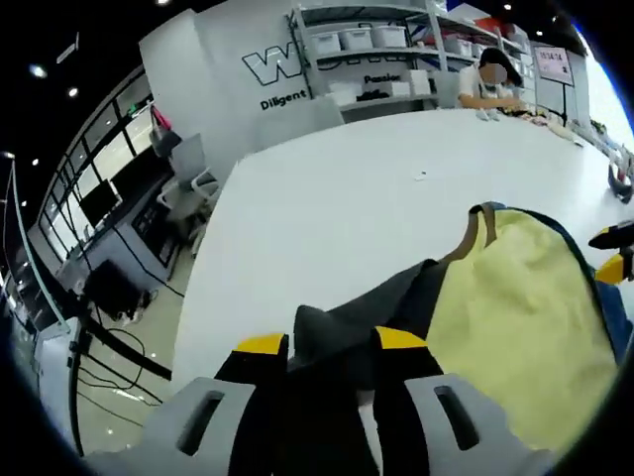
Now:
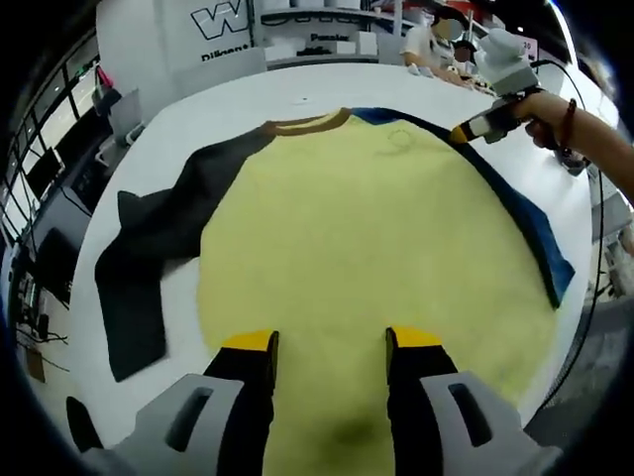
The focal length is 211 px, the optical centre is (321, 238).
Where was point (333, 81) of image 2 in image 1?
[426, 142]
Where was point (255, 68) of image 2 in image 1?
[330, 122]
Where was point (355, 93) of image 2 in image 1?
[459, 162]
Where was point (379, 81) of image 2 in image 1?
[465, 138]
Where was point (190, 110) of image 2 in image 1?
[279, 170]
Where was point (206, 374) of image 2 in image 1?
on the gripper
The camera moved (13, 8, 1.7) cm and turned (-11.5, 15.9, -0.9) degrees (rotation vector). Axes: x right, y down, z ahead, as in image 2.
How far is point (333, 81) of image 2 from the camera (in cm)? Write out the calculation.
Match in image 1: (426, 142)
Lens distortion: too large to triangulate
Depth by eye ≈ 47.9 cm
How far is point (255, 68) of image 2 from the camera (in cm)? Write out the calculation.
Match in image 1: (330, 122)
Lens distortion: too large to triangulate
Depth by eye ≈ 74.3 cm
